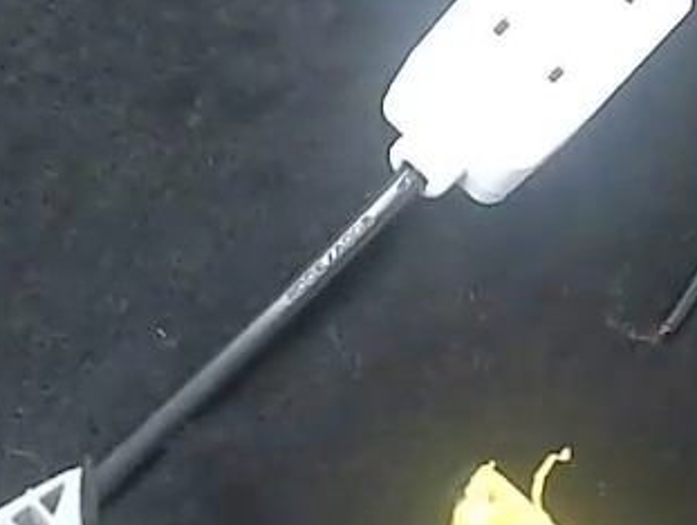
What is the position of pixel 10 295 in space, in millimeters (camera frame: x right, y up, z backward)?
(-55, -5, -161)

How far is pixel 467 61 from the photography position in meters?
0.173

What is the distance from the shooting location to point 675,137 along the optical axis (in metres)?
0.200

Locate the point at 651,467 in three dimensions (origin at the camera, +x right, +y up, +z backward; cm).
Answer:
(5.0, -3.5, -17.8)

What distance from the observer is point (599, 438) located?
17.8 cm

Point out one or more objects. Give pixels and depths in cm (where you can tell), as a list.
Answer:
- free socket block (536, 45): 17.6 cm
- thin black cable (265, 337)

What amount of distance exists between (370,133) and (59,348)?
0.219 feet

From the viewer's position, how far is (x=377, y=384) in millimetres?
171

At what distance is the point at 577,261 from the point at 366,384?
0.147 ft

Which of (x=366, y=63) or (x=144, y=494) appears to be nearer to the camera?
(x=144, y=494)

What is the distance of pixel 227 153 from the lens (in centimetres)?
17.8

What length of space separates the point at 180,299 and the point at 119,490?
0.109 feet

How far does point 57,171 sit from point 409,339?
66 mm

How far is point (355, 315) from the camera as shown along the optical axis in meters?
0.174

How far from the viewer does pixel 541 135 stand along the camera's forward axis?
0.566ft

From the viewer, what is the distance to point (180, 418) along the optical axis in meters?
0.160

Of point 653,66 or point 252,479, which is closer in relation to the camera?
point 252,479
